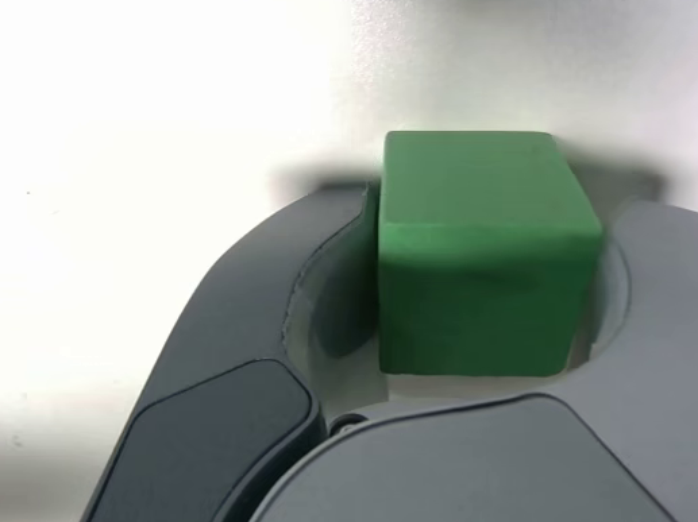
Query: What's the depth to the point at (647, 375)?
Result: 6.3 centimeters.
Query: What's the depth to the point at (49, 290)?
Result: 16.2 centimeters.
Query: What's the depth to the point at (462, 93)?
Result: 11.4 centimeters.
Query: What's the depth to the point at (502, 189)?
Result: 9.7 centimeters.
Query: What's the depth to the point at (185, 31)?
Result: 11.1 centimeters.
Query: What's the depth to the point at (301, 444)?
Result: 6.8 centimeters.
